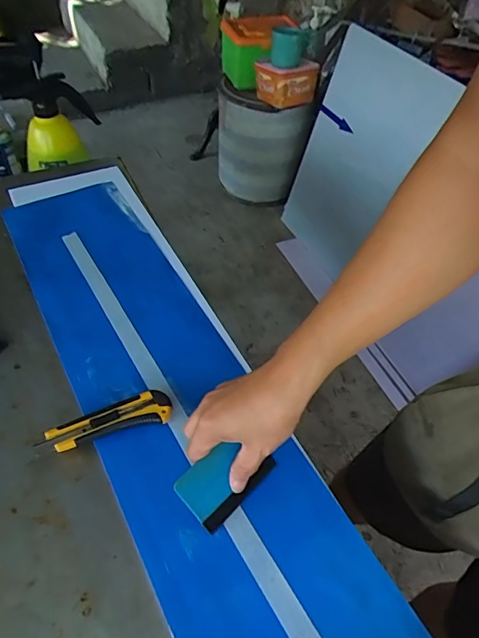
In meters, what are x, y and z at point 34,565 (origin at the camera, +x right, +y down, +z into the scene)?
(-0.194, 0.234, 0.429)

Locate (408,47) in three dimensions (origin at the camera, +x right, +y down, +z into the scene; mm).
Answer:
(510, -818, 1421)

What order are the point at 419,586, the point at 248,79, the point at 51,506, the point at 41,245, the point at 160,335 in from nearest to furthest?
the point at 51,506 < the point at 160,335 < the point at 41,245 < the point at 419,586 < the point at 248,79

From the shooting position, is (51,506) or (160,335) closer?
(51,506)

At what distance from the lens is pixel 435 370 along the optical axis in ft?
4.251

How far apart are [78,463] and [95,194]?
0.510 metres

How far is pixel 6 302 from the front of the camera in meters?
0.642

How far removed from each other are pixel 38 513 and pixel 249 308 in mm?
1260

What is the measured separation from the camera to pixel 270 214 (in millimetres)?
2051

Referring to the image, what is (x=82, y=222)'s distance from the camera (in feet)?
2.491

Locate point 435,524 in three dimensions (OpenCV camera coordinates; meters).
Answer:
(0.223, 0.235, 0.529)

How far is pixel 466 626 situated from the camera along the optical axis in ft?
2.012

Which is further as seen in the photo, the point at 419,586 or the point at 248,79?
the point at 248,79

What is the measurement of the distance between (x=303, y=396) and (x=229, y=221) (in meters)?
1.686

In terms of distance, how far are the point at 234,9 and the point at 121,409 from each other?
2076mm

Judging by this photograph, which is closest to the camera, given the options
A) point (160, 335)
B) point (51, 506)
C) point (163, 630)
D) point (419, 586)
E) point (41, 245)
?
point (163, 630)

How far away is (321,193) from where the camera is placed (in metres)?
1.975

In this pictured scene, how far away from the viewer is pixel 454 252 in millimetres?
378

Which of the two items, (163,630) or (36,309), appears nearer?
(163,630)

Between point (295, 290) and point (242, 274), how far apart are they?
228 millimetres

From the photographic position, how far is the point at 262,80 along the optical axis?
1698mm

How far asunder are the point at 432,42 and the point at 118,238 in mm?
1215

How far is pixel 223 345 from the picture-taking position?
648 millimetres
